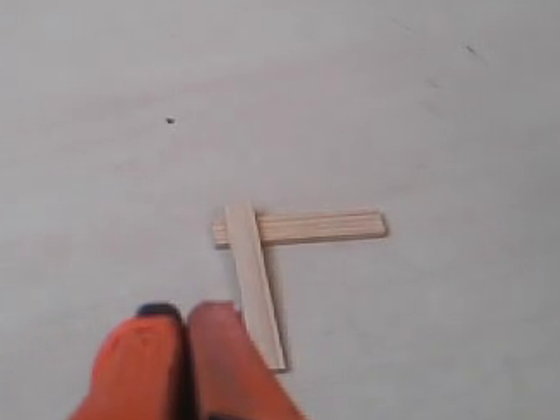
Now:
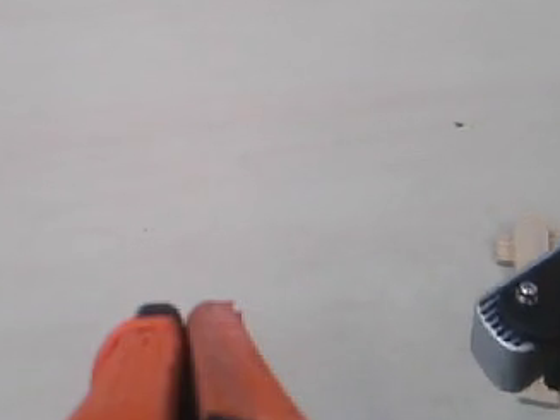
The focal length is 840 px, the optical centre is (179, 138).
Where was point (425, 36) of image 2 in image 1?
[137, 40]
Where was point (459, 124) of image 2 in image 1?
[170, 120]
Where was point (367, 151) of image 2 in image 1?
[87, 157]
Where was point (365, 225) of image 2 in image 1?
[88, 229]
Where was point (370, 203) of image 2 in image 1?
[93, 207]
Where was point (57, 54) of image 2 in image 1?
out of view
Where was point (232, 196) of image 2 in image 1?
out of view
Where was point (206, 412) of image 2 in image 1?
on the gripper
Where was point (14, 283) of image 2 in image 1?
out of view
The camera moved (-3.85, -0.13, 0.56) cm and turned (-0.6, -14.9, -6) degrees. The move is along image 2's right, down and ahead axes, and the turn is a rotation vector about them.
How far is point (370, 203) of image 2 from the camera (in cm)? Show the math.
Match in image 1: (93, 207)
Lens distortion: small
Without the rotation = (93, 207) rotated by (0.6, 14.9, 6) degrees = (306, 201)
Parallax in x = 306 - 370 = -64 px
Pixels from centre = 306 - 179 = 127 px
Depth = (focal length · move right - pixels from centre · move ahead) / parallax = (840 · (-3.85) - 127 · 0.56) / (-64) = (-3234 - 71.12) / (-64) = -3305.12 / (-64) = 51.6 cm
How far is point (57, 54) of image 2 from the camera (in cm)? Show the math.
Match in image 1: out of view, so can't triangulate
Depth ≈ 62.4 cm
